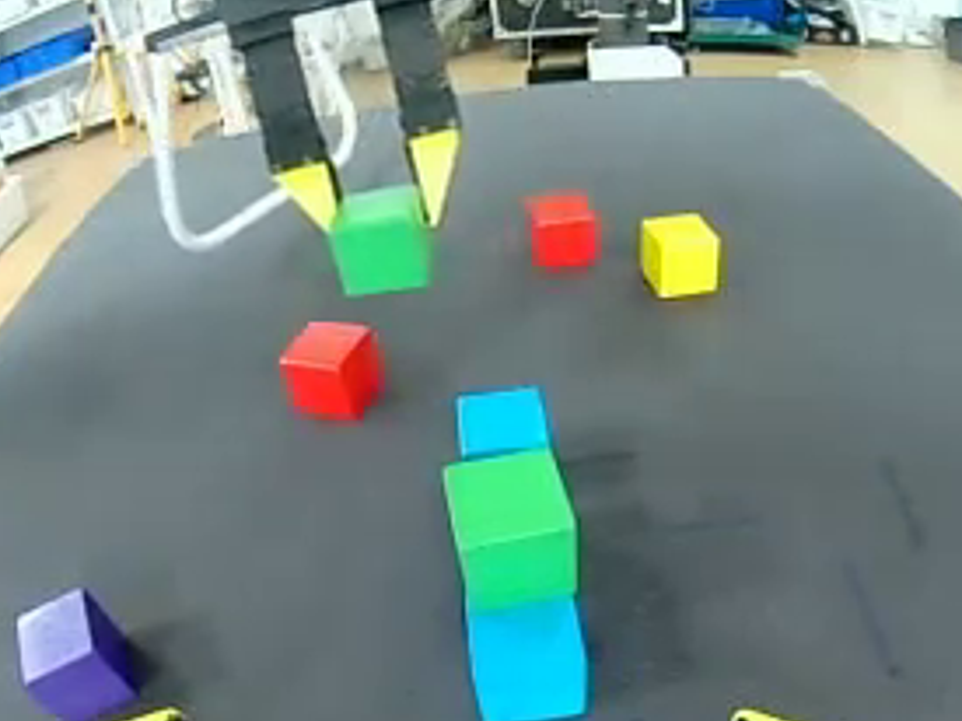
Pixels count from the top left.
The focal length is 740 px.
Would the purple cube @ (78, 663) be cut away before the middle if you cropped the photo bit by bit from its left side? yes
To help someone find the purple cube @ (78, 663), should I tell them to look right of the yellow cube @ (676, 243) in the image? no
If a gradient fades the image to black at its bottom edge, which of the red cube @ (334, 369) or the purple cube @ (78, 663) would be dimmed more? the purple cube
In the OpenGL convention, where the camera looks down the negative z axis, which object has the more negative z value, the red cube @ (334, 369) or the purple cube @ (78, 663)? the red cube
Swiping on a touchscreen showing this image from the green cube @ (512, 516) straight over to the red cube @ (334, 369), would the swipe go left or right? left
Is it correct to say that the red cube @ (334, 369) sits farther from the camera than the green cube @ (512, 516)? yes
